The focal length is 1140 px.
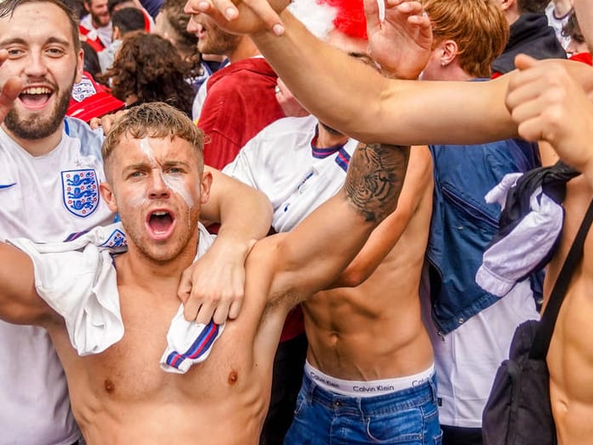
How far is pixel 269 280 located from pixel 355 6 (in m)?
1.17

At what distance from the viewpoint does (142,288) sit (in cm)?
338

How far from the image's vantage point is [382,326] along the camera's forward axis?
3.85 meters

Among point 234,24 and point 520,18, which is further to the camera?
point 520,18

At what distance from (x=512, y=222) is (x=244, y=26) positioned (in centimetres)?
87

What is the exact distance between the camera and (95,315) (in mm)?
3199

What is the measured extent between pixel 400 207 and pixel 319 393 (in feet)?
2.36

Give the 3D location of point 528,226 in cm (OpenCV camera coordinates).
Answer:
(56, 1, 273)

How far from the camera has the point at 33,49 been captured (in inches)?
151

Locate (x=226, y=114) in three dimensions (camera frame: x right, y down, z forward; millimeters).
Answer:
(-299, -462, 4884)

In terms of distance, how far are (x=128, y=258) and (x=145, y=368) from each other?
352mm

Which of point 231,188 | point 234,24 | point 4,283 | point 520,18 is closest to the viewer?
point 234,24

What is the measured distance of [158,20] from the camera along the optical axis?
7672 millimetres

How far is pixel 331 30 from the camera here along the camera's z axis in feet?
13.2

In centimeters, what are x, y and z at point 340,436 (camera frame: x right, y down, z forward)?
(15, 72, 386)

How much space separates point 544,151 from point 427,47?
0.46 metres

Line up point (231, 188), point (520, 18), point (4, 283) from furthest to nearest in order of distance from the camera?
point (520, 18) → point (231, 188) → point (4, 283)

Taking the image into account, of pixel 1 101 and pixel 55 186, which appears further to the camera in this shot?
pixel 55 186

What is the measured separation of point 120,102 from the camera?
5404mm

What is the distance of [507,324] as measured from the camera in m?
4.13

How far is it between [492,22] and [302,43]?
195 cm

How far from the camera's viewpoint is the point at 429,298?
417 cm

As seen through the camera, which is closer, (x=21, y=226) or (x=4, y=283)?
(x=4, y=283)
